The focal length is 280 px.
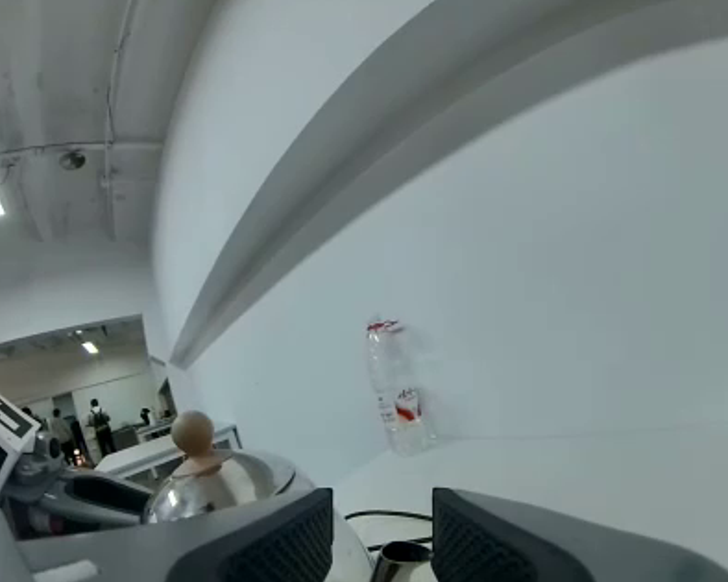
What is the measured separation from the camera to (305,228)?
868 millimetres

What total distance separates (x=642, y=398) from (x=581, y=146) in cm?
40.0

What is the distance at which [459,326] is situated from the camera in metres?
0.523

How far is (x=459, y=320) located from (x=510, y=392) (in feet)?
0.557

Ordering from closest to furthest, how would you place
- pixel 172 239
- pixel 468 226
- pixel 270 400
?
pixel 468 226, pixel 270 400, pixel 172 239

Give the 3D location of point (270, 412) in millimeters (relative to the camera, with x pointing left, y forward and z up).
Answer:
(442, 1176, -546)

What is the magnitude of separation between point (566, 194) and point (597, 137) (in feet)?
0.349

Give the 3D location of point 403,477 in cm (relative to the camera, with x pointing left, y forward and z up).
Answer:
(-7.0, 43.0, -33.7)

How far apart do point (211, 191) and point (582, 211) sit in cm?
115.5

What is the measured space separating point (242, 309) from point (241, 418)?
29.13 inches

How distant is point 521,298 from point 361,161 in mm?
496

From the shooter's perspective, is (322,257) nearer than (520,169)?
No

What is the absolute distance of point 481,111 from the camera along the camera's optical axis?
1.545 feet

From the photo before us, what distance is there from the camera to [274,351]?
1.078 metres

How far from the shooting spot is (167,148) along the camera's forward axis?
5.934ft

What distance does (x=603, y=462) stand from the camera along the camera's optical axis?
10.69 inches

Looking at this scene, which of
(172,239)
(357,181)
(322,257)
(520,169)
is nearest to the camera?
(520,169)

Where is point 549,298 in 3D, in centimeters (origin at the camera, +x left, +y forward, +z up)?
(-29.9, 40.2, -0.1)

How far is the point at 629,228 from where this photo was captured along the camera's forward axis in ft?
1.031

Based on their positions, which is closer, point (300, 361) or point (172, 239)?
point (300, 361)

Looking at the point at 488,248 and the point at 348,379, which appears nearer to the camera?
the point at 488,248

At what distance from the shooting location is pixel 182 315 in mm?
1613

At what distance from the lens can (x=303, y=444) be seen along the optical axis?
991mm
